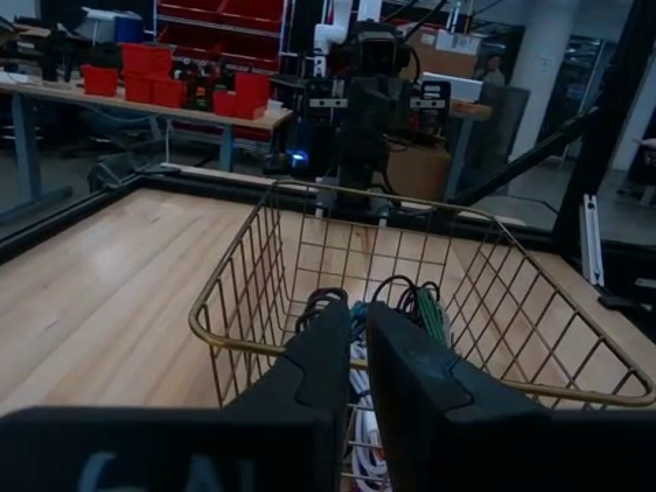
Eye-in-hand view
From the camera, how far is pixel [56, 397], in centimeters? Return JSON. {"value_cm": 30.7}
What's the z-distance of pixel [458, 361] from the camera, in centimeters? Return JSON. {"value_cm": 7.3}
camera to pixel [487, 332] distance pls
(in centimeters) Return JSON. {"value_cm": 47.4}
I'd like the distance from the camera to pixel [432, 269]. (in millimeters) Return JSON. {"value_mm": 612}
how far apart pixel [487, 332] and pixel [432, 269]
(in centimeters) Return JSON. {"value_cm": 15.3}
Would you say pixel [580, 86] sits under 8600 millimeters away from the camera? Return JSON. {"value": true}
